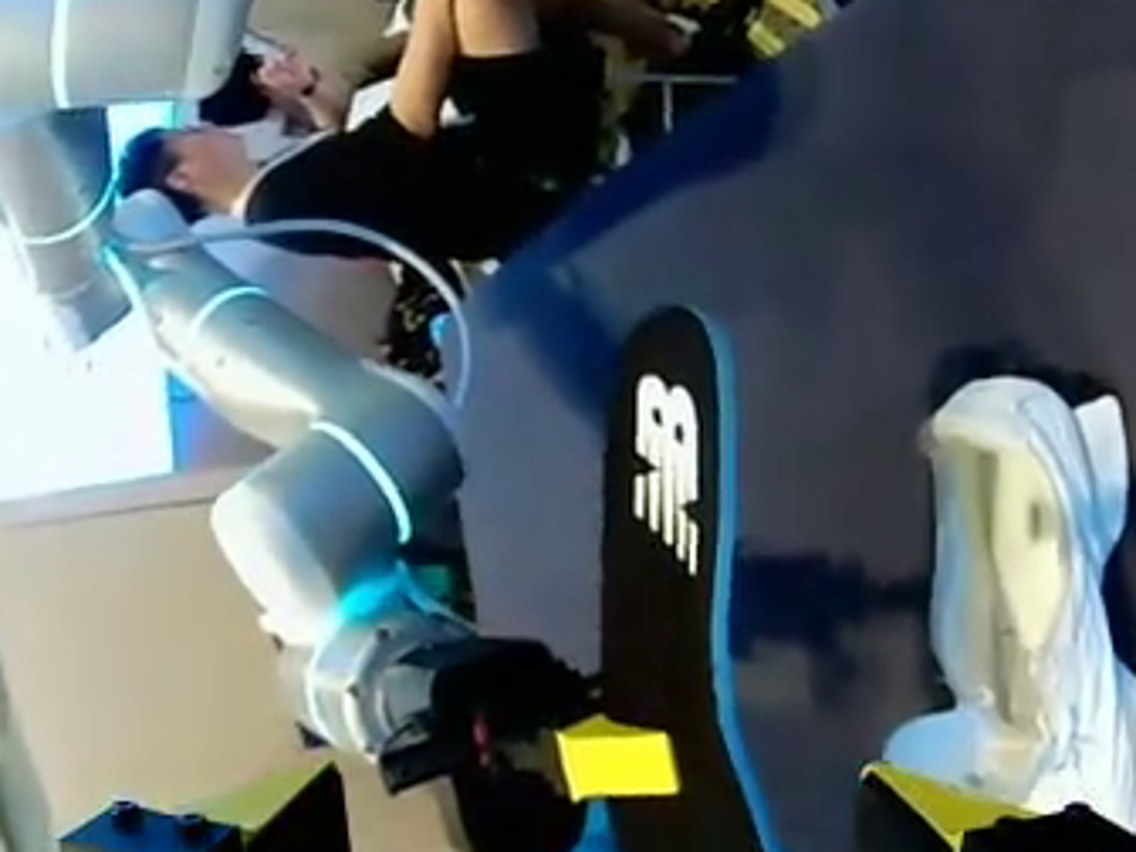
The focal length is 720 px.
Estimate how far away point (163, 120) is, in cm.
120.3
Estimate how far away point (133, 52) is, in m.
0.220
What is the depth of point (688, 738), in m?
0.211
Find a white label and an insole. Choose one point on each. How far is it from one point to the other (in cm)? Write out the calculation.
White label: pixel (667, 437), depth ≈ 21.4 cm
Insole: pixel (691, 846), depth ≈ 22.0 cm
Offset in the image plane ≈ 13.5 cm
Depth offset = 22.0 - 21.4 = 0.6 cm
Straight-line distance = √(offset in the image plane² + depth offset²) = √(13.5² + 0.6²) = 13.5 cm
